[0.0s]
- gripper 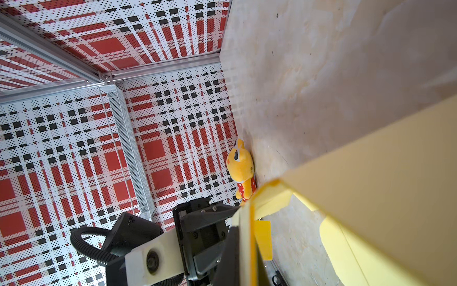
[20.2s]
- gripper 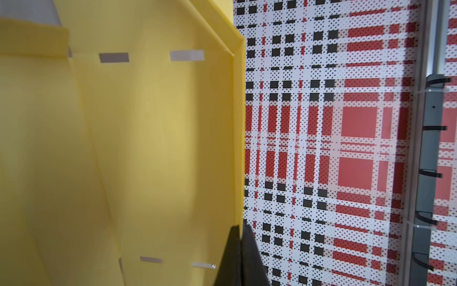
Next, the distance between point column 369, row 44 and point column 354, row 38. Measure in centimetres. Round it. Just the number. 4
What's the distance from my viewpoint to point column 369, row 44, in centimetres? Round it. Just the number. 38
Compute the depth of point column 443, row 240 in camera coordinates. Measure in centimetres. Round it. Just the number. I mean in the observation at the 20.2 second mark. 35
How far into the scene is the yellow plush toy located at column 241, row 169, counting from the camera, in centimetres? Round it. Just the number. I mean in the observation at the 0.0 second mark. 52
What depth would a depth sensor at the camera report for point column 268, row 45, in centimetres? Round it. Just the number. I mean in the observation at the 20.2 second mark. 46
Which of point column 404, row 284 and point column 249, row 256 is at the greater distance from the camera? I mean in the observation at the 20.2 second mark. point column 404, row 284
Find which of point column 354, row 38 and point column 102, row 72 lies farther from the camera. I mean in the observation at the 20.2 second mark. point column 354, row 38
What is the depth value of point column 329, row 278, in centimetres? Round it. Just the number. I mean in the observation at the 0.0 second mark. 27
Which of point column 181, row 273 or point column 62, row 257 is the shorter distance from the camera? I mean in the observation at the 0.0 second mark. point column 181, row 273
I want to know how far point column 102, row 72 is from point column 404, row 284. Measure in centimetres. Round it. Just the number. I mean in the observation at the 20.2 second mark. 61
